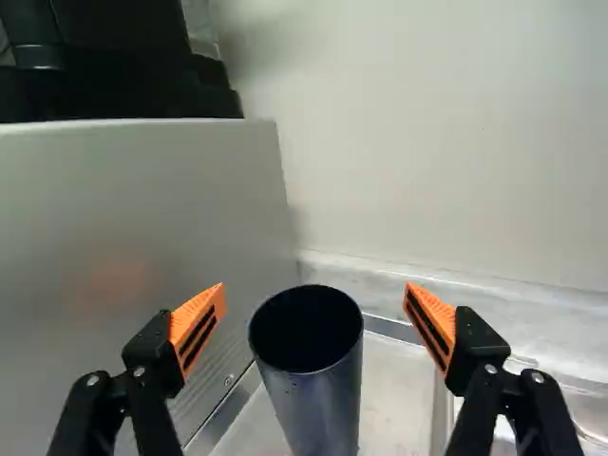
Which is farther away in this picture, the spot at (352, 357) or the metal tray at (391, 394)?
the metal tray at (391, 394)
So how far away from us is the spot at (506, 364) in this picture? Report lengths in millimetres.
297 millimetres
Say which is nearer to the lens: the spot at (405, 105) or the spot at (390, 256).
the spot at (405, 105)
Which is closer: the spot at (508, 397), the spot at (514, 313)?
the spot at (508, 397)
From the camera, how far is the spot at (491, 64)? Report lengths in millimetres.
234 millimetres
